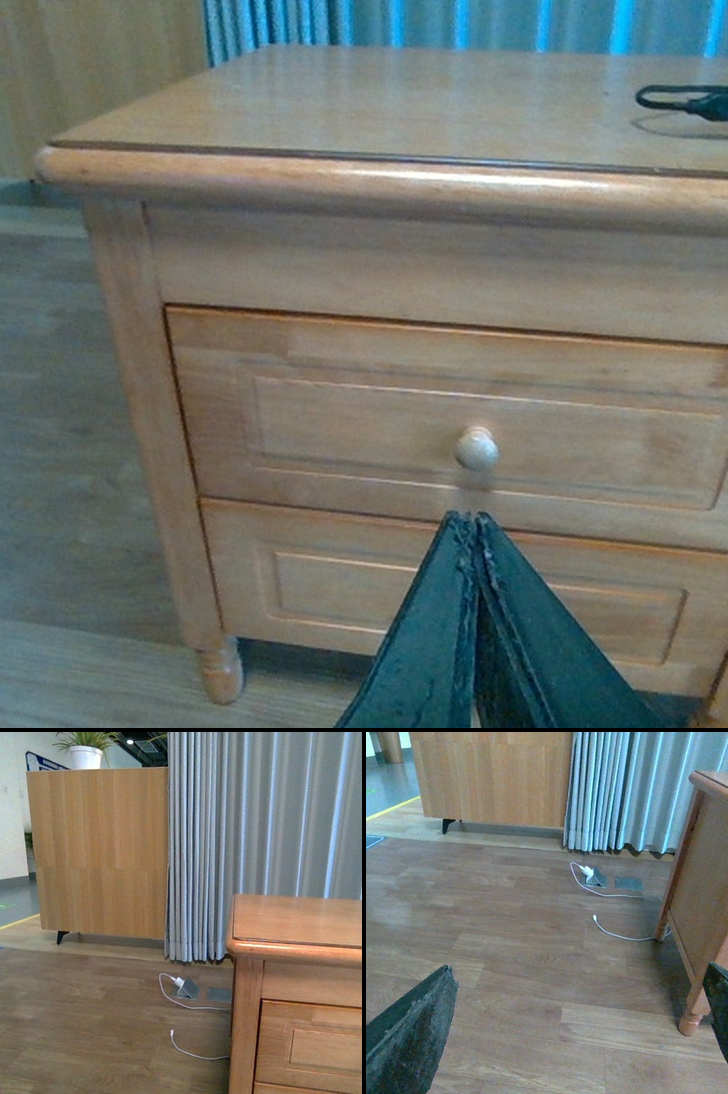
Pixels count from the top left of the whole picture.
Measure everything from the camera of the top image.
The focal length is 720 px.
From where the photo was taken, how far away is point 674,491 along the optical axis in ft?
1.40

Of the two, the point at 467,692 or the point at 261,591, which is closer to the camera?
the point at 467,692

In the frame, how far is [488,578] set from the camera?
83 mm

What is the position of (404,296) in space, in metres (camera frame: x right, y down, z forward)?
(0.022, -0.037, 0.390)

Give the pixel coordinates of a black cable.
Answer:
(688,100)

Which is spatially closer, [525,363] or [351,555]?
[525,363]

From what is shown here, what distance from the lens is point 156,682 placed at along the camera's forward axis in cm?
67.1

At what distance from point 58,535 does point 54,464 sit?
0.14 meters

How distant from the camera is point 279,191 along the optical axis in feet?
1.17

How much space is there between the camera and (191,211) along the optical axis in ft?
1.27

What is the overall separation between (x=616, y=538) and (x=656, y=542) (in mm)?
25

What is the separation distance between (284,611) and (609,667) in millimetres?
515

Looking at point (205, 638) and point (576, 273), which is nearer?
point (576, 273)

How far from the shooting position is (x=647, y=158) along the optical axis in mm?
345

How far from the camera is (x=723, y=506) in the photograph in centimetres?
42.5

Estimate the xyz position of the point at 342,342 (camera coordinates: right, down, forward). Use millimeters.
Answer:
(-12, -12, 412)

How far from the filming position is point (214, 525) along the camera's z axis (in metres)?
0.51

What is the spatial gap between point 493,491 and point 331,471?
0.343 ft
